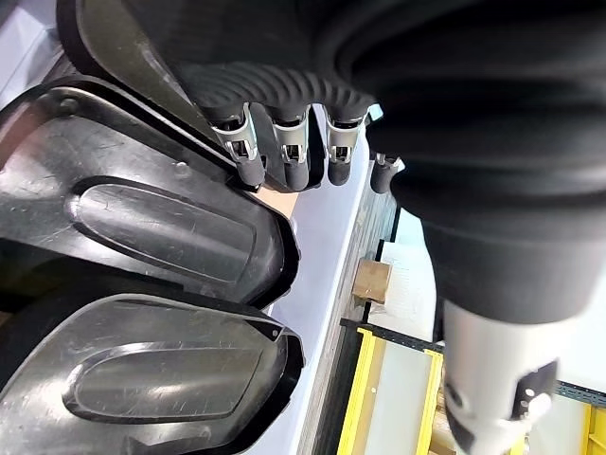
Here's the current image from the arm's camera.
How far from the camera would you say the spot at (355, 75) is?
Approx. 60 millimetres.
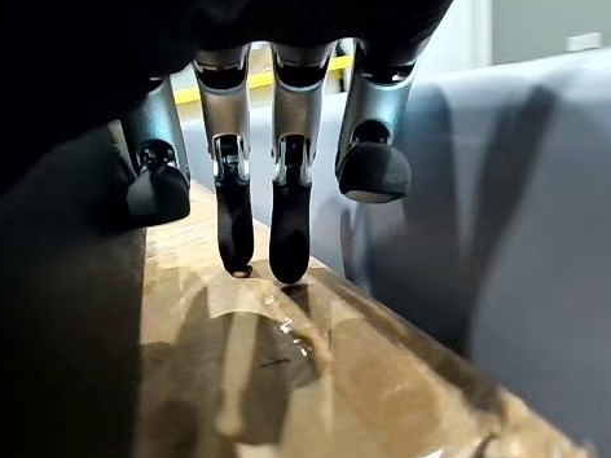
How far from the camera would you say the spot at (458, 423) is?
Approx. 80 millimetres.
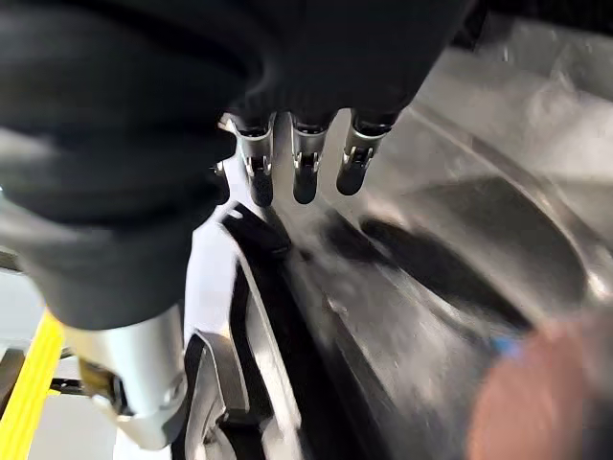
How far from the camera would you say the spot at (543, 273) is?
Approx. 132 millimetres.
